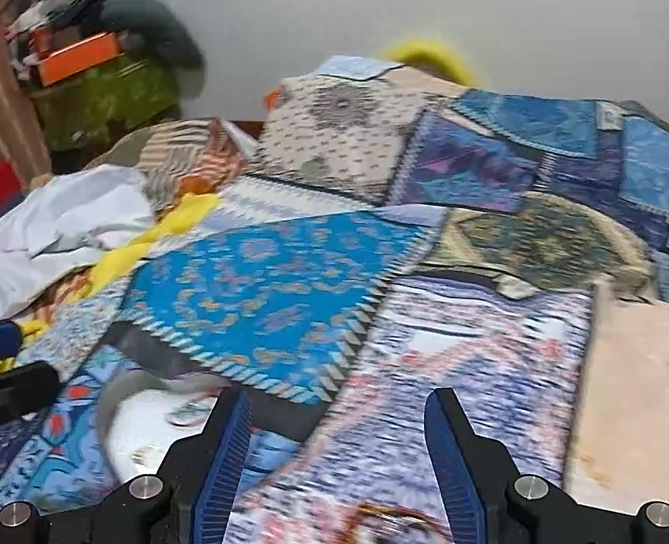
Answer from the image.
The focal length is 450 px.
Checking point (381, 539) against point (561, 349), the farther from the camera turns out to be point (561, 349).
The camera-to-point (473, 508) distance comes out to 0.073 metres.
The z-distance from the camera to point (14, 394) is 0.126 metres.
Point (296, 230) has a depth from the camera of 0.462 metres.
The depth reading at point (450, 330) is 0.330 metres.
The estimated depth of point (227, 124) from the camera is 1.039 metres.
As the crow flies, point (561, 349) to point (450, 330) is 0.089 metres.
